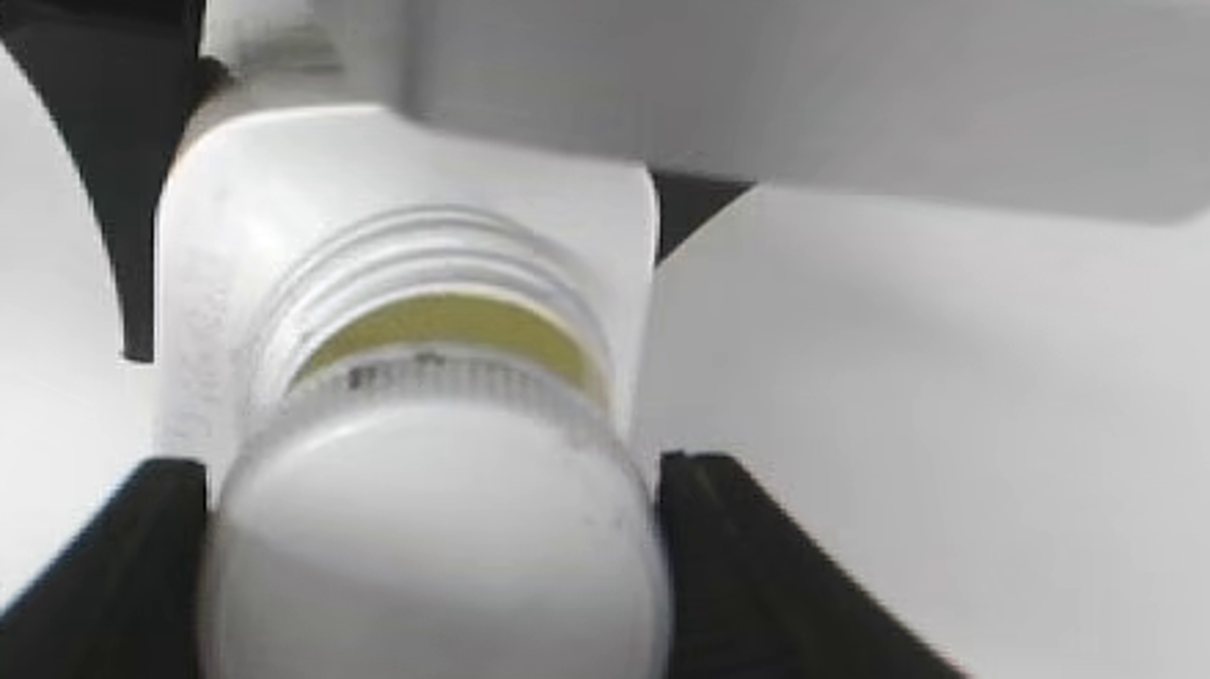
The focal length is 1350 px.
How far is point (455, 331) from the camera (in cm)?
13.4
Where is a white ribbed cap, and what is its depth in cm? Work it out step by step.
Position in the image: (435, 600)
Edge pixels: (204, 592), (666, 592)
Size in the image = 666 - 204 = 462 px
Actual size ≈ 3.8 cm
Depth = focal length * actual size / size in the image = 1350 * 3.8 / 462 = 11.1 cm
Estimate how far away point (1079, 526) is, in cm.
28.9
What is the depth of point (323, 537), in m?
0.109
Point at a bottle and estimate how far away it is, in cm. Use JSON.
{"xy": [405, 306], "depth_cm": 13.6}
